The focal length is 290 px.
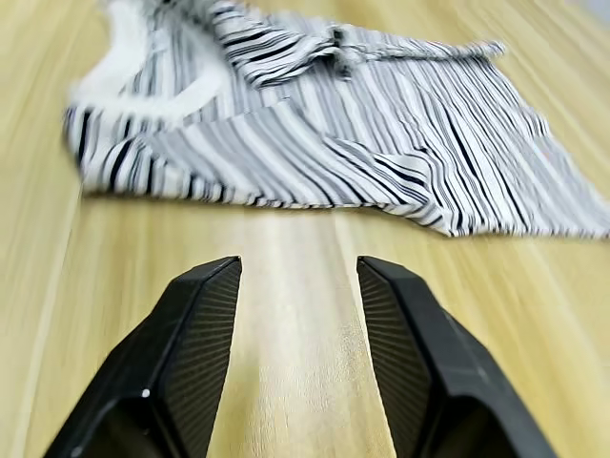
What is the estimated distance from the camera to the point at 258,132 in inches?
8.30

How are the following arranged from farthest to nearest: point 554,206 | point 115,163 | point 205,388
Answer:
point 554,206 > point 115,163 > point 205,388

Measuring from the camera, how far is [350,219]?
19.4 centimetres

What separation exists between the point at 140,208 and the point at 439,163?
0.231m

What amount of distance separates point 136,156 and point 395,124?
0.213m

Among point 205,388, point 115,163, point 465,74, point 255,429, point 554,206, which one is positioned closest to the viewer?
point 205,388

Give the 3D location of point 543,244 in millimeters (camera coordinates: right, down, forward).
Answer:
(194, 0, 234)

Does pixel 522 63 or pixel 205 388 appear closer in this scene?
pixel 205 388

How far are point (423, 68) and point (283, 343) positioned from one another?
35.6cm

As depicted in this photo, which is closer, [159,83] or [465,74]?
[159,83]

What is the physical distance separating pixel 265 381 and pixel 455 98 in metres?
0.347

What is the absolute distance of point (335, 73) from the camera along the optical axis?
11.14 inches

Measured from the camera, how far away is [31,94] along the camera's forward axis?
0.588 ft

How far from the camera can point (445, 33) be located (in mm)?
416

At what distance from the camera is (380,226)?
0.199m

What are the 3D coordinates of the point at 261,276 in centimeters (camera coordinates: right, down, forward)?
(-2.3, 1.7, 15.9)

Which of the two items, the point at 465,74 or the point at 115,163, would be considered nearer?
the point at 115,163

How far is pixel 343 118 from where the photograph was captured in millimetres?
248

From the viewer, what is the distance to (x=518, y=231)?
23.3cm

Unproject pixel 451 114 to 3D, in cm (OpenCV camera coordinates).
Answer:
(15.2, -13.4, 30.0)

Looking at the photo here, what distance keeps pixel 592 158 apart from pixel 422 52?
0.234m

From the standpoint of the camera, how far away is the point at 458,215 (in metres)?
0.220

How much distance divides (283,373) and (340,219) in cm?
10.1
